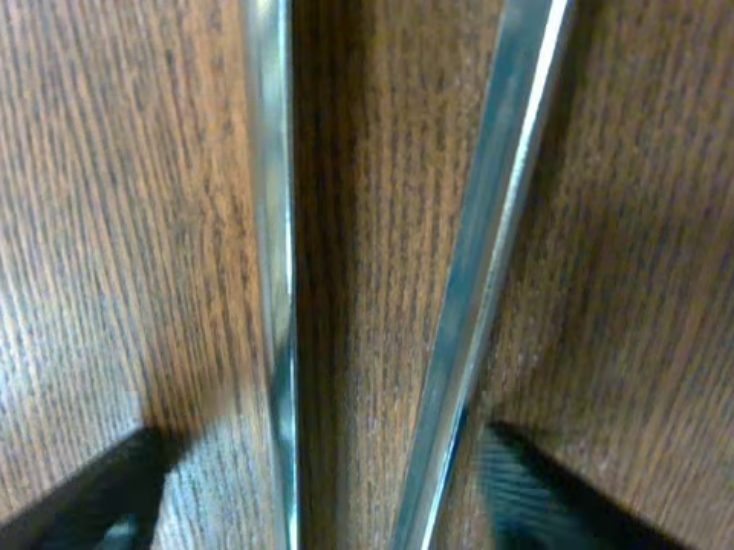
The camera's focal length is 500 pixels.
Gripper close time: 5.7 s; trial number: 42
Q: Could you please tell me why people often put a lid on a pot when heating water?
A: A lid keeps heat and steam in, so the water heats up faster.
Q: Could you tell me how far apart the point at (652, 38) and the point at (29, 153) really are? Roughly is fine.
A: Roughly 9 cm
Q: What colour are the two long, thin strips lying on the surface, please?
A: The two long, thin strips are silver.
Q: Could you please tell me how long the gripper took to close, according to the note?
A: The gripper took 5.7 s to close.
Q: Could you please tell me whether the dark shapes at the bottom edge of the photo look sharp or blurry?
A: Quite blurry
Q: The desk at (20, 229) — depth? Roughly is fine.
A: Roughly 7 cm
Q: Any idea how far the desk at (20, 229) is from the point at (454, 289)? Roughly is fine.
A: Roughly 7 cm
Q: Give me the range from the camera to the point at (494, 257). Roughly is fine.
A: Roughly 8 cm
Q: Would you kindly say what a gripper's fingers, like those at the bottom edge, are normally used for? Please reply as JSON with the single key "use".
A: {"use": "grasping and holding objects"}
